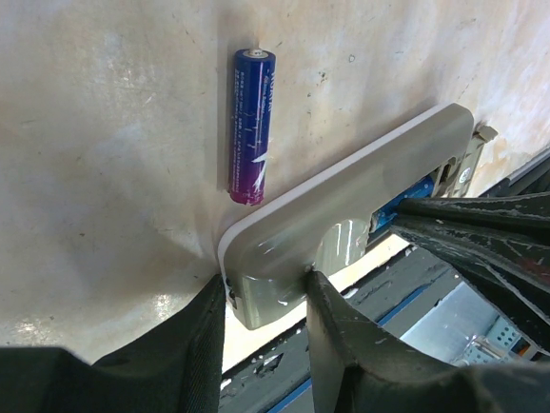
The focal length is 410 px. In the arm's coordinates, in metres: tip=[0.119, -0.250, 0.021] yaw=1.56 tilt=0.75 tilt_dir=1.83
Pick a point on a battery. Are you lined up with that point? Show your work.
Battery: at (254, 61)
Where the gripper would land if it went straight down: (268, 281)
Error right in the picture ≈ -0.003 m
Error up in the picture ≈ 0.078 m
Picture right, in the arm's axes = (cos(yaw), sin(yaw)) = (cos(1.56), sin(1.56)) = (0.011, 1.000)
Picture up, in the arm's axes = (-sin(yaw), cos(yaw)) = (-1.000, 0.011)
Move = error right × picture right + error up × picture up = -0.003 × (0.011, 1.000) + 0.078 × (-1.000, 0.011) = (-0.078, -0.002) m
Goal = tip + move = (0.119, -0.250) + (-0.078, -0.002) = (0.041, -0.252) m
Length of the move = √((-0.078)² + (-0.002)²) = 0.078 m
Lined up (within 0.02 m)? 0.078 ≥ 0.02, so no
